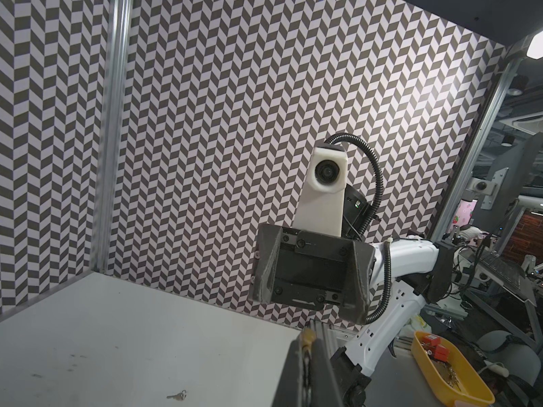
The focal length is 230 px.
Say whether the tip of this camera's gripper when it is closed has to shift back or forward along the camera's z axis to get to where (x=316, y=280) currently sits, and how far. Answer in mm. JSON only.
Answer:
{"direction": "forward", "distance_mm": 118}

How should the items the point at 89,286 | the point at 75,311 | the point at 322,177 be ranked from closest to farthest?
the point at 322,177
the point at 75,311
the point at 89,286

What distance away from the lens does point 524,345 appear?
790mm

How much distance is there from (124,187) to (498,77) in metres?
1.133

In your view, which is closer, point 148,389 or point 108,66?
point 148,389

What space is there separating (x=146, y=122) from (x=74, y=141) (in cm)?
17.0

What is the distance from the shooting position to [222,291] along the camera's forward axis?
0.805m

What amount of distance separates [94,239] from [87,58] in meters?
0.463

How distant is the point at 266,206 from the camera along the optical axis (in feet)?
2.418

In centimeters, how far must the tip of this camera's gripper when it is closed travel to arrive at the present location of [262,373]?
55.8

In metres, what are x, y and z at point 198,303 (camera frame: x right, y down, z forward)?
(-0.223, 0.295, 0.717)

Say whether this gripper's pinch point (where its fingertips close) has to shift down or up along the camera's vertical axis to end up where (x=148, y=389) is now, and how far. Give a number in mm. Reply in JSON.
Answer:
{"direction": "down", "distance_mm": 287}

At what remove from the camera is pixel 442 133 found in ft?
2.093

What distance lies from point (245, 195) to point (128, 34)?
0.492 meters

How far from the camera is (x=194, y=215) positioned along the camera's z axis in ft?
2.522

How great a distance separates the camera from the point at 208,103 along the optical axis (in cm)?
70.2

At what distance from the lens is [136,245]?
805mm

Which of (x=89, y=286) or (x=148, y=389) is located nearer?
(x=148, y=389)

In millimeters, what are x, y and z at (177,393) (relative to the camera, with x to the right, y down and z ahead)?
(-189, 360, 458)

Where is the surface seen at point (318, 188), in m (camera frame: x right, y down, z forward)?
(0.043, -0.012, 0.200)

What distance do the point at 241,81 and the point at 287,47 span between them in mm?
151

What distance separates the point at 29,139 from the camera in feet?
1.831

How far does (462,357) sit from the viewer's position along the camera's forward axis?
0.651m

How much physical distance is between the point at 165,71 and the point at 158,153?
0.210 meters

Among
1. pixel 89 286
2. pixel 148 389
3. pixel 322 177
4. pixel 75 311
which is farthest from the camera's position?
pixel 89 286

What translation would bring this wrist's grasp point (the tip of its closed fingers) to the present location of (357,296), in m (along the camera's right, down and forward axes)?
(0.059, 0.012, 0.085)
